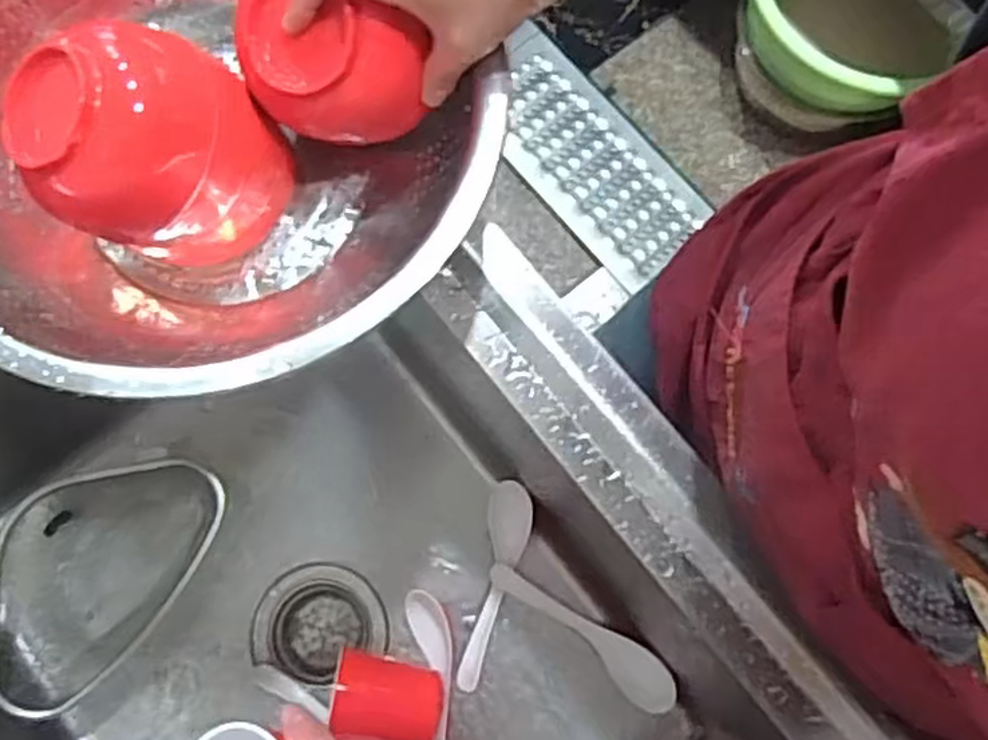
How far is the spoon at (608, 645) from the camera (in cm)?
71.6
